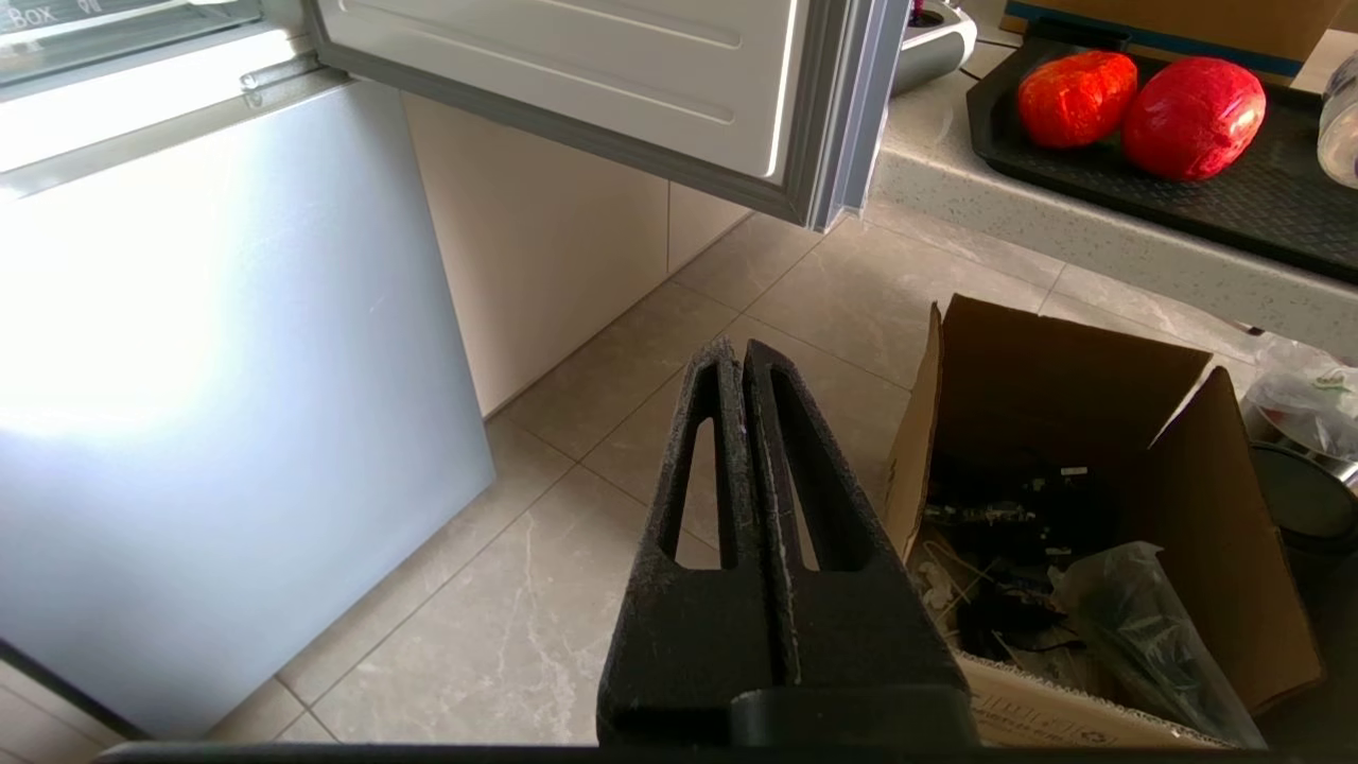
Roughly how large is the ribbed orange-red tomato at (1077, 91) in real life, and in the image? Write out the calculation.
Real size ≈ 7.0 cm
Opposite edges: (1069, 57), (1091, 143)
Size in the image = √((1091 − 1069)² + (143 − 57)²) = 89 px
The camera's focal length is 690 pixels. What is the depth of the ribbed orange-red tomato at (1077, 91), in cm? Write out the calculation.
Depth = focal length × real size ÷ size in the image = 690 × 7.0 ÷ 89 = 54.3 cm
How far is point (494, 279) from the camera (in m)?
1.21
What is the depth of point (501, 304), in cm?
125.4
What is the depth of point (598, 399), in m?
1.52
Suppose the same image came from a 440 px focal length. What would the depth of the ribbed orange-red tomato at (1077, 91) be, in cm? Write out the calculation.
Depth = focal length × real size ÷ size in the image = 440 × 7.0 ÷ 89 = 34.6 cm
